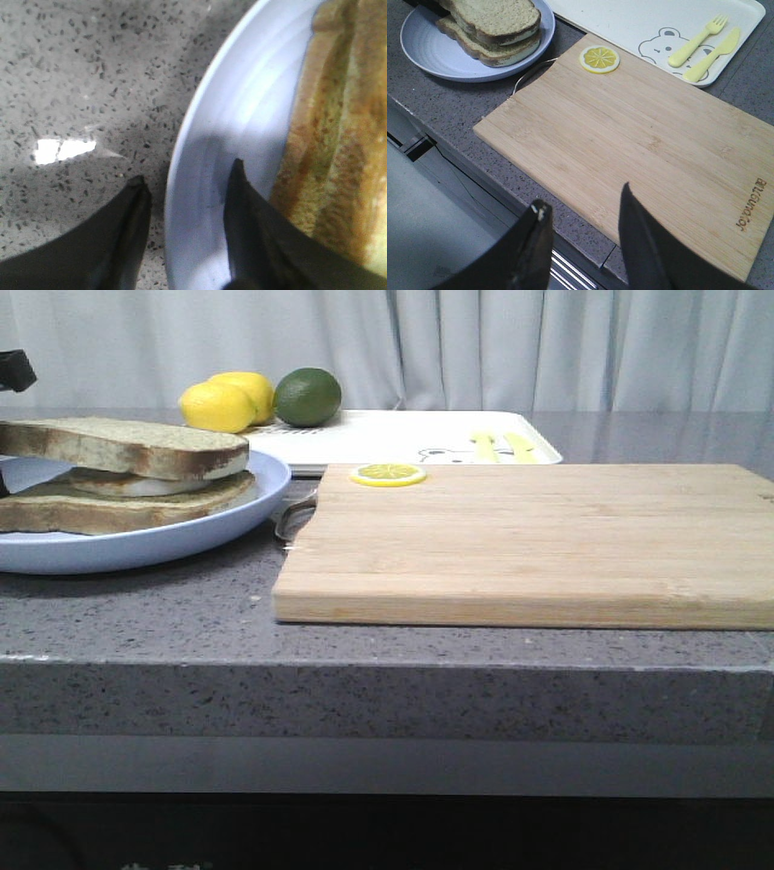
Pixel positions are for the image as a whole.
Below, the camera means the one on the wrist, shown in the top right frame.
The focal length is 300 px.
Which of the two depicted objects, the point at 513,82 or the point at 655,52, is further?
the point at 655,52

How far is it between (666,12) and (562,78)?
250mm

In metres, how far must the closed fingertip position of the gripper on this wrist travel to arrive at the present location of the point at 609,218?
0.20

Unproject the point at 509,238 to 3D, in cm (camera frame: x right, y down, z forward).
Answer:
(-1.9, 2.8, 8.4)

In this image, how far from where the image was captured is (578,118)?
1.233ft

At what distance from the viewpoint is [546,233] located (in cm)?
9.9

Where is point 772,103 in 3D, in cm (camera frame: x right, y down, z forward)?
(27.1, -4.8, 42.0)

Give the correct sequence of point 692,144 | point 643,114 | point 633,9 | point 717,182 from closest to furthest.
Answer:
point 717,182 < point 692,144 < point 643,114 < point 633,9

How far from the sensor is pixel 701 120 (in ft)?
1.24

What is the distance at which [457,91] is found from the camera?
415mm

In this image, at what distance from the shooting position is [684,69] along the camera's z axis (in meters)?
0.44

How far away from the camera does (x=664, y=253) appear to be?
0.244 ft

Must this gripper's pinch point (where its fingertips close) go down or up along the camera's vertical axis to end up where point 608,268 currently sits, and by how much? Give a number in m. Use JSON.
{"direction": "down", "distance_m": 0.097}

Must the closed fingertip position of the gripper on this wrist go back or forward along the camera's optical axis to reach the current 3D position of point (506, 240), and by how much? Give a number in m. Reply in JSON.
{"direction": "back", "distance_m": 0.034}

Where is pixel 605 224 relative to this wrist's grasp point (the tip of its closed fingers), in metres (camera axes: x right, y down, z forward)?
(0.024, 0.057, 0.187)

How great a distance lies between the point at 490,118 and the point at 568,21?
0.23 m

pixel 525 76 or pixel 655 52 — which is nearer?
pixel 525 76

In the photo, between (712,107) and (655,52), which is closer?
(712,107)

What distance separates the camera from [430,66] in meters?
0.43

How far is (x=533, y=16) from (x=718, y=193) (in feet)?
1.11

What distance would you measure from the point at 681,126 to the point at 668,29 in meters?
0.21

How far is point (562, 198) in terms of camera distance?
0.32 m

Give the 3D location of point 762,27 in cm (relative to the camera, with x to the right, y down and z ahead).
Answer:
(31.5, -18.9, 51.3)

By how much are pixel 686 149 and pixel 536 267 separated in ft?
1.00

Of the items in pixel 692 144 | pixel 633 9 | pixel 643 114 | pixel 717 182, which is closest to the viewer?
pixel 717 182

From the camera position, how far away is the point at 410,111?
0.39 meters

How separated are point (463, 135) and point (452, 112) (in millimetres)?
42
